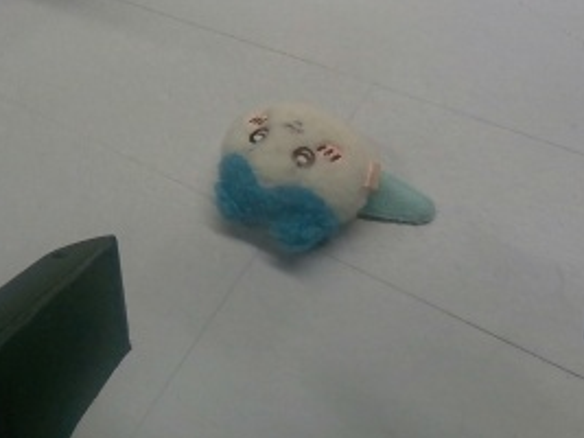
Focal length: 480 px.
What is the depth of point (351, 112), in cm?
22.6
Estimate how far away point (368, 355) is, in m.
0.17
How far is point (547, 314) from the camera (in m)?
0.17
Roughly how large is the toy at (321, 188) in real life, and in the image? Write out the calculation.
Actual span ~ 7.2 cm
Endpoints: (224, 138), (381, 220)
Span in pixels = sqrt((381 - 224)**2 + (220 - 138)**2) = 177 px
